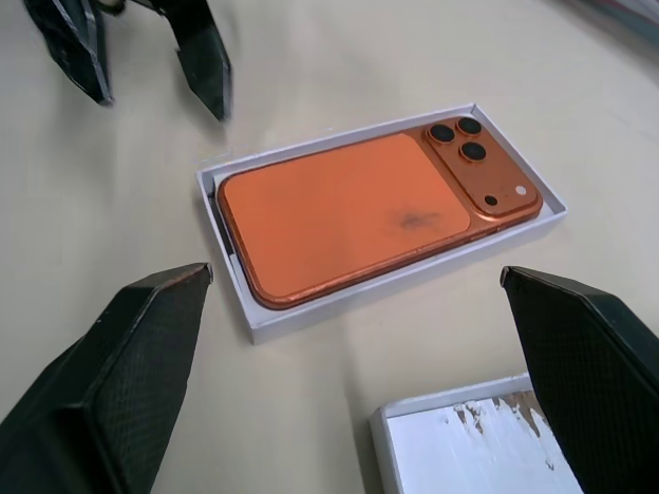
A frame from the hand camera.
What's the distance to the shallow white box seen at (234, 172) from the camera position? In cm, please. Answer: around 23.8 centimetres
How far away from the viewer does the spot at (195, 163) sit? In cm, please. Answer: around 24.4 centimetres
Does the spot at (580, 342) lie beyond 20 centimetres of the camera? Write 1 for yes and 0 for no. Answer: 0
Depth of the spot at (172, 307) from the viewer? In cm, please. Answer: around 7.8 centimetres
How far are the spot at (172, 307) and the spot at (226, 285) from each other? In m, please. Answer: around 0.127 metres
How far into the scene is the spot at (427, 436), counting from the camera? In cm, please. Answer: around 16.3 centimetres
